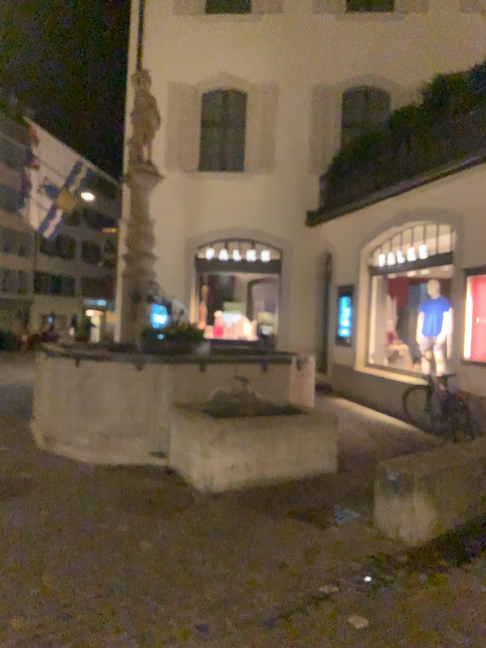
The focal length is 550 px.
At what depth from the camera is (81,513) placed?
4.10 meters

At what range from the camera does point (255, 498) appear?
179 inches

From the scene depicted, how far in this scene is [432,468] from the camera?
3.94m

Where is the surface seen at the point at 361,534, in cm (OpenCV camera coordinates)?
(85, 154, 389)

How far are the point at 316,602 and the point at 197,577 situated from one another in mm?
718

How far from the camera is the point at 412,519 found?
3758 mm

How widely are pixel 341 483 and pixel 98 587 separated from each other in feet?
8.10

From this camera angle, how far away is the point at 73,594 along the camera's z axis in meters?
3.03

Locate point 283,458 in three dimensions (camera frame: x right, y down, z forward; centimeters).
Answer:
(38, 129, 499)

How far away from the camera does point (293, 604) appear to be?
2957 mm

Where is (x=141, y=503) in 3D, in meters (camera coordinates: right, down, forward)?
(-0.79, 1.47, 4.32)

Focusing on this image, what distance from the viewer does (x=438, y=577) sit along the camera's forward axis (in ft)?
10.8

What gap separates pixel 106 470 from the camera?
493 cm

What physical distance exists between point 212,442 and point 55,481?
4.48ft

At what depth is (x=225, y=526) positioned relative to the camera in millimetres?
4000
